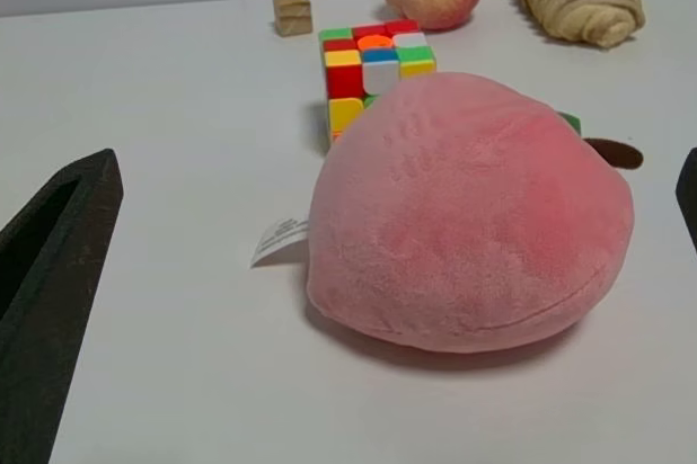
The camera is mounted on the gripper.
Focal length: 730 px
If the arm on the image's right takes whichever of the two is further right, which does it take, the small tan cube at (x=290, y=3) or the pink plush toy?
the pink plush toy
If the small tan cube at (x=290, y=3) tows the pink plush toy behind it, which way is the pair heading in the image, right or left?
left
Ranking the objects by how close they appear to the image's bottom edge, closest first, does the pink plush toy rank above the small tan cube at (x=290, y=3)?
yes
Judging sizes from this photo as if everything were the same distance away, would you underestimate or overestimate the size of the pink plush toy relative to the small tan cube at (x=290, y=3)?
overestimate
